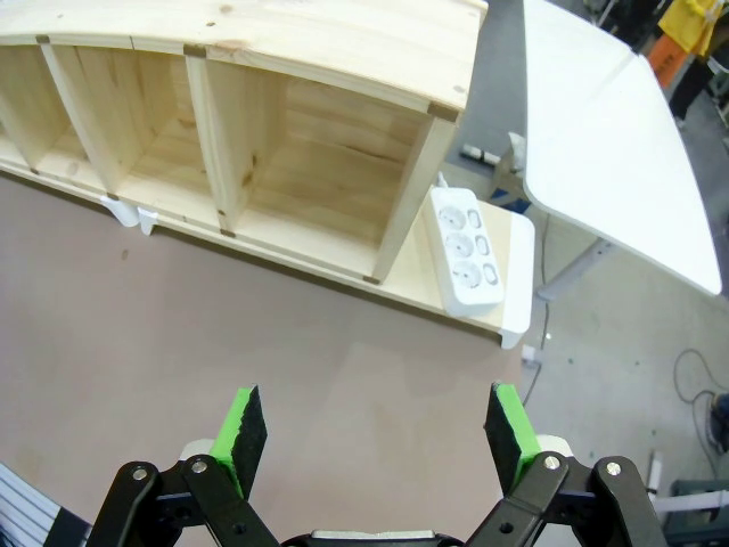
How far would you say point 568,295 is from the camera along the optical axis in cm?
178.8

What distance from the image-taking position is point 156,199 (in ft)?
1.636

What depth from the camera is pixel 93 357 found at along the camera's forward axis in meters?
0.456

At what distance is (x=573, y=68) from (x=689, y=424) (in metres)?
1.836

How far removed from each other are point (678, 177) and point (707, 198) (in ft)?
8.065

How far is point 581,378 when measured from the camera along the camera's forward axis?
1.608m

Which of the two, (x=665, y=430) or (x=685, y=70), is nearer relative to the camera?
(x=665, y=430)

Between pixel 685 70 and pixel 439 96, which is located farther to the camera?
pixel 685 70

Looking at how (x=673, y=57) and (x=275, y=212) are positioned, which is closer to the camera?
(x=275, y=212)

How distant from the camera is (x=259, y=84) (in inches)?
16.11

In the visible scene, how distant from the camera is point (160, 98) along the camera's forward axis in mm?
511

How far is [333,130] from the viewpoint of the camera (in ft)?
1.798

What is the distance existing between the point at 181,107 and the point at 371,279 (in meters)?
0.402

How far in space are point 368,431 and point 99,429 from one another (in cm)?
34.2

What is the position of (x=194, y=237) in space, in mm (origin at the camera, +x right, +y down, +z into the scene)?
(-244, -63, 554)

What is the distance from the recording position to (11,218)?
510 millimetres

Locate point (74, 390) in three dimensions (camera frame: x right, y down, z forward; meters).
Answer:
(-0.378, 0.141, 0.432)
